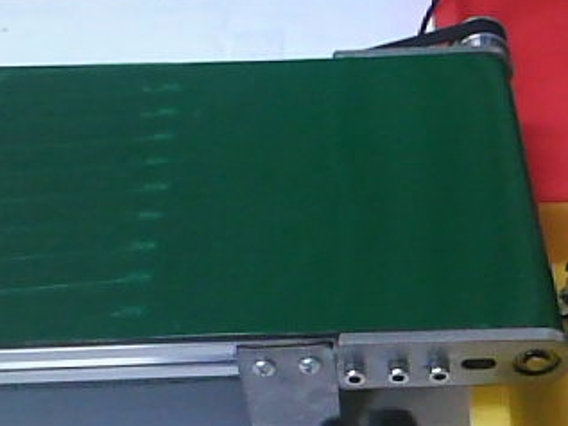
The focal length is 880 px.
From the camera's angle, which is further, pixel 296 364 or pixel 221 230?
pixel 221 230

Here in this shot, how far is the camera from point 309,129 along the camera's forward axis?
1.184 feet

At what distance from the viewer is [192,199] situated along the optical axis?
1.112 feet

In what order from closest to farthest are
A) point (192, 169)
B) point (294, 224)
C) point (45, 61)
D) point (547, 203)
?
point (294, 224)
point (192, 169)
point (547, 203)
point (45, 61)

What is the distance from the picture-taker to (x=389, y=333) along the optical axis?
28.9cm

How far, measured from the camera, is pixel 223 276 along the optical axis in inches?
12.31

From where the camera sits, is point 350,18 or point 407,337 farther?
point 350,18

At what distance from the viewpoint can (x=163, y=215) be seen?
334 millimetres

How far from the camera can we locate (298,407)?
316 mm

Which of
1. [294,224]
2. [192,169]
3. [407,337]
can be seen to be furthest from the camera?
[192,169]

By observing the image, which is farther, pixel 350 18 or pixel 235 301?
pixel 350 18

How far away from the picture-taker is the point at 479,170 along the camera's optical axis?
13.26 inches

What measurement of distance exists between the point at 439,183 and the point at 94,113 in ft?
0.482

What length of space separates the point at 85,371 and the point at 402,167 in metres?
0.139

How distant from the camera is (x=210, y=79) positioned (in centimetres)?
38.6

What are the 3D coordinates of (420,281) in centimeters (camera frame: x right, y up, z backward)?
(4.7, -2.4, -30.3)

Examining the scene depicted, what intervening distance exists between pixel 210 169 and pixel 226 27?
20.7 cm

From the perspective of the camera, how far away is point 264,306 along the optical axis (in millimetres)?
302

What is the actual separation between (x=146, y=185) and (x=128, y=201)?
0.033ft

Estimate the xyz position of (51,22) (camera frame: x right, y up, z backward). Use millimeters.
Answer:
(-138, 114, -550)

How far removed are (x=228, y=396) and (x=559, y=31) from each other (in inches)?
11.54

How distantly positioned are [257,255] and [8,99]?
14.1 cm

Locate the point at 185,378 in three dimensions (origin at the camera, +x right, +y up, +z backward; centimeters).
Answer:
(-3.4, -5.7, -30.8)
